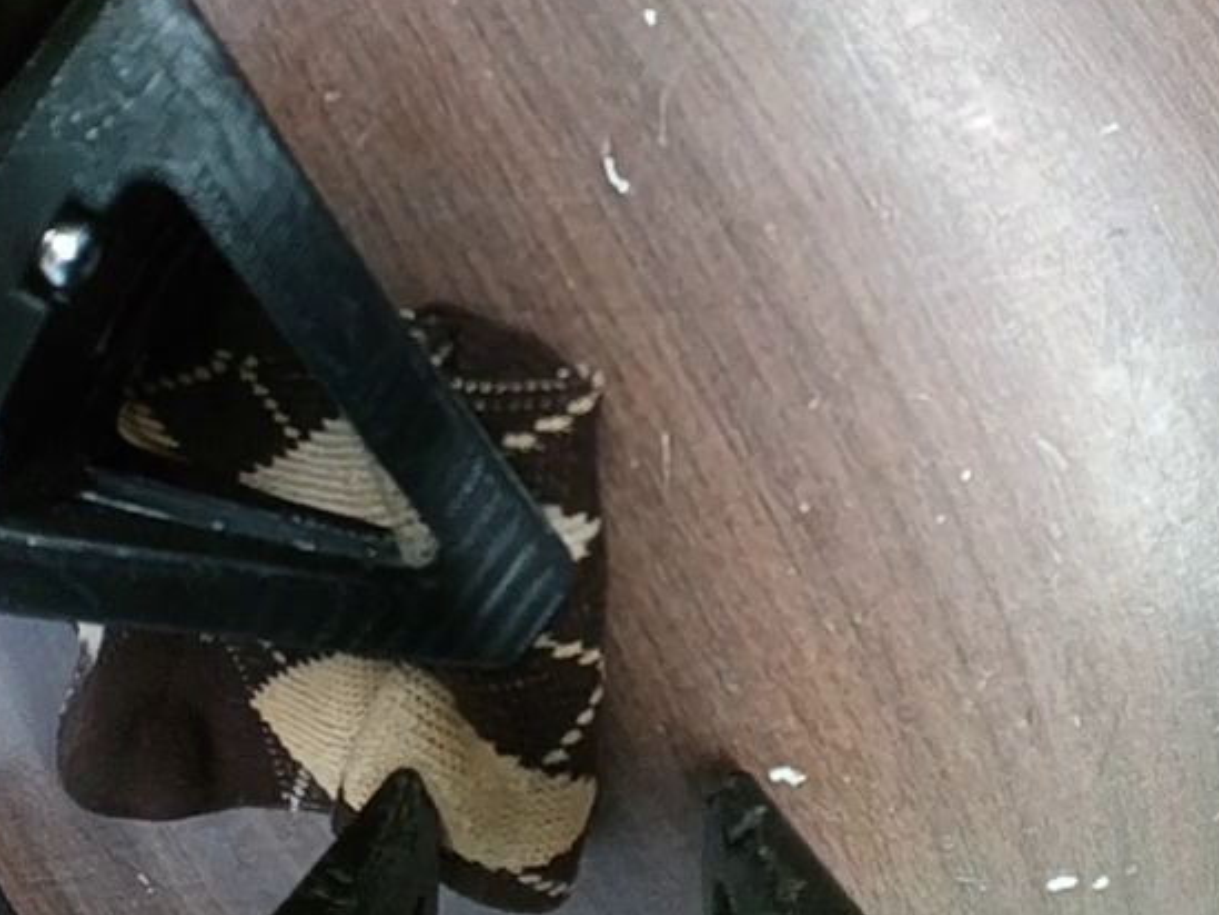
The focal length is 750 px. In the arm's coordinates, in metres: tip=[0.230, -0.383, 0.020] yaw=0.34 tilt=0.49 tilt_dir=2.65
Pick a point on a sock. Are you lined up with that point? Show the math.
Sock: at (178, 727)
Where the gripper would land: (568, 810)
Error right in the picture ≈ -0.067 m
Error up in the picture ≈ 0.000 m
Picture right, in the arm's axes = (cos(yaw), sin(yaw)) = (cos(0.34), sin(0.34)) = (0.943, 0.333)
Picture up, in the arm's axes = (-sin(yaw), cos(yaw)) = (-0.333, 0.943)
Move = error right * picture right + error up * picture up = -0.067 * (0.943, 0.333) + 0.000 * (-0.333, 0.943) = (-0.063, -0.022) m
Target = tip + move = (0.230, -0.383) + (-0.063, -0.022) = (0.167, -0.405) m
Distance to move = sqrt((-0.063)^2 + (-0.022)^2) = 0.067 m
Lined up (within 0.02 m)? 0.067 >= 0.02, so no
